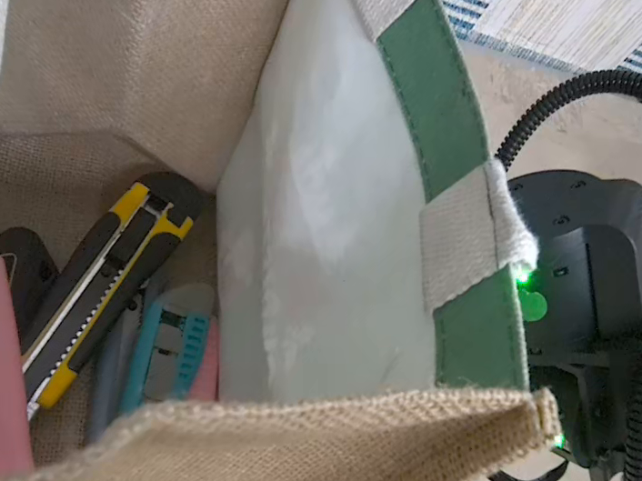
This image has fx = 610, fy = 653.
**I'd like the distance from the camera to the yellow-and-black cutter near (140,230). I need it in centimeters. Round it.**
The yellow-and-black cutter near (140,230) sits about 34 centimeters away.

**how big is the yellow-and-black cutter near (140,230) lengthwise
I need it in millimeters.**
133 millimeters or so.

